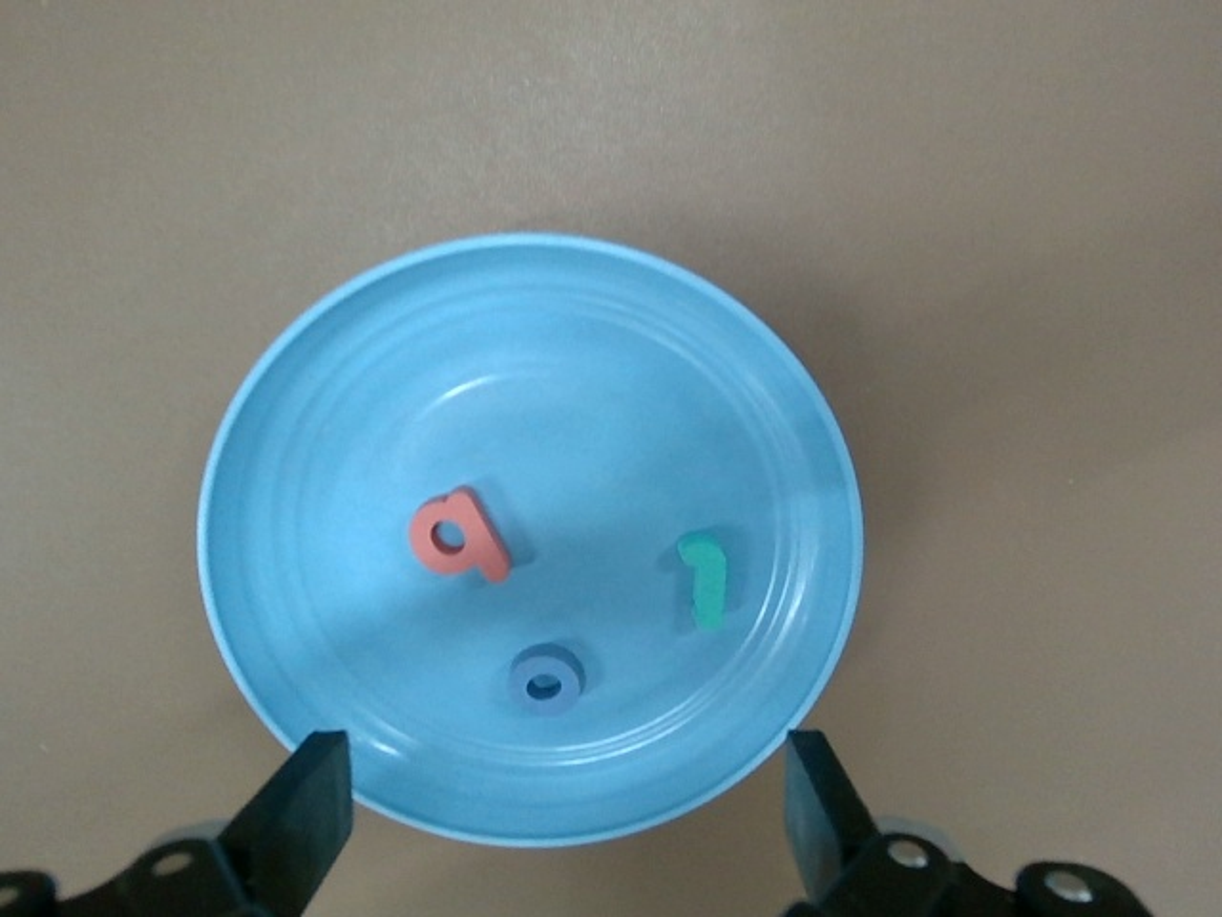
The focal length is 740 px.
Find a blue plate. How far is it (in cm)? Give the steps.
Pixel: (617, 411)
Edges: (199, 540), (862, 540)
Apparent size = 862 - 199 = 663 px
Actual size ≈ 19.5 cm
Depth = focal length × actual size / apparent size = 740 × 19.5 / 663 = 21.8 cm
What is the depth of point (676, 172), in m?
0.216
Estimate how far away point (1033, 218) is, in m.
0.226
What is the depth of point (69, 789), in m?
0.259
